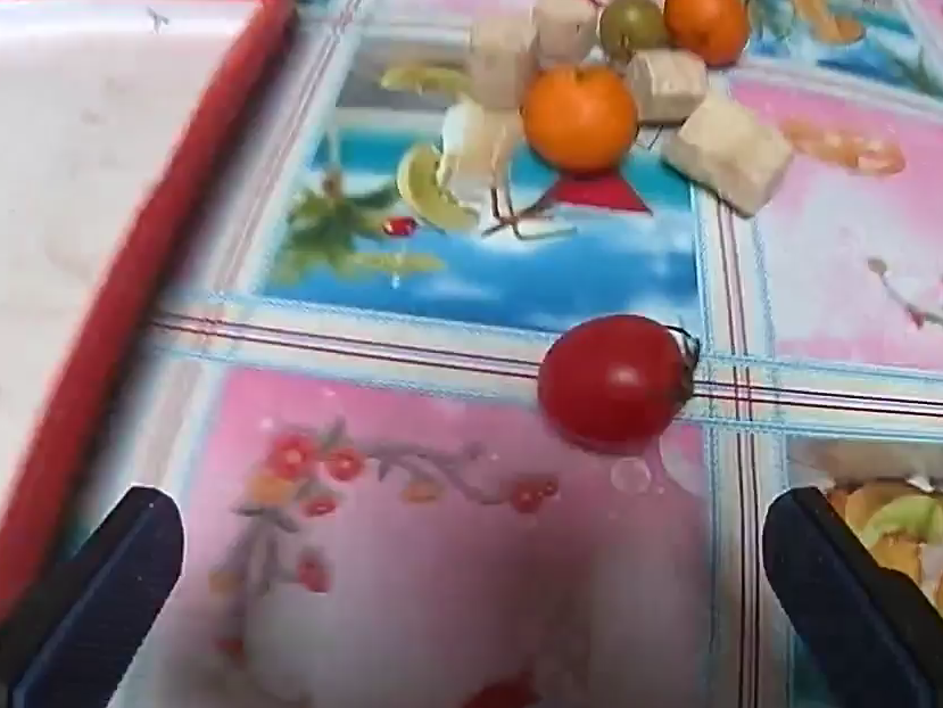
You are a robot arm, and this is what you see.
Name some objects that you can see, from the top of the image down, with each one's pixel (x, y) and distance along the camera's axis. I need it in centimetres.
1. beige cube: [502, 60]; 21.4 cm
2. beige cube: [667, 85]; 21.0 cm
3. orange fruit: [584, 120]; 19.6 cm
4. beige cube: [725, 147]; 19.4 cm
5. red tomato: [614, 384]; 14.5 cm

